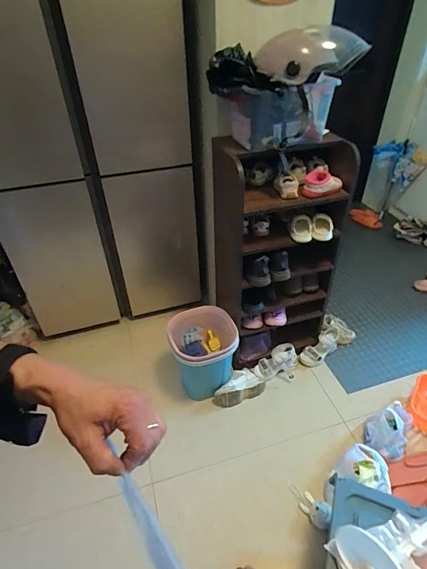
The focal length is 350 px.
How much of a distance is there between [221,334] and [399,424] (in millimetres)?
790

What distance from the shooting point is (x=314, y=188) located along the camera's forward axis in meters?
1.248

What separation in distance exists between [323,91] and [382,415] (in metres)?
1.212

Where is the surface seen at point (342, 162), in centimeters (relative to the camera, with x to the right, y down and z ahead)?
(47.3, -44.7, 127.1)

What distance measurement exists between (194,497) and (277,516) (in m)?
0.306

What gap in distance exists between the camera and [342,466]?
127.6cm

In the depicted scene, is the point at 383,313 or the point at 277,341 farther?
the point at 383,313

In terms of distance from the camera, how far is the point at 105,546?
1.256m

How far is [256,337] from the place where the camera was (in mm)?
1626

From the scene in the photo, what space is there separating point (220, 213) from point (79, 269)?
780 millimetres

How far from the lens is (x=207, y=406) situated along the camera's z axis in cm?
158.2

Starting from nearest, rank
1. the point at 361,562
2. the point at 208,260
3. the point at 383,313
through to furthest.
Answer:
the point at 361,562
the point at 208,260
the point at 383,313

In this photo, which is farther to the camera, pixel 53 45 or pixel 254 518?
pixel 254 518

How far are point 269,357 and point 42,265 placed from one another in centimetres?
120.1

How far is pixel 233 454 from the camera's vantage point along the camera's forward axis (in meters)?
1.415

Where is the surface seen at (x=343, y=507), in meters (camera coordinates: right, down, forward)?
(0.340, 0.580, 0.916)

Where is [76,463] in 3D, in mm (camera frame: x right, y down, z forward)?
(-517, 675, 1335)

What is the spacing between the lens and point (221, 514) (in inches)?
50.15

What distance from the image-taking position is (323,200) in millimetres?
1290

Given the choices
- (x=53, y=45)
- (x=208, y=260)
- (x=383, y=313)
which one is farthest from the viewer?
(x=383, y=313)

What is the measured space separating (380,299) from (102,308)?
1.740m

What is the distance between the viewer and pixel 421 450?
141.3 centimetres

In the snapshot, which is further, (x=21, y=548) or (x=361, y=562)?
(x=21, y=548)
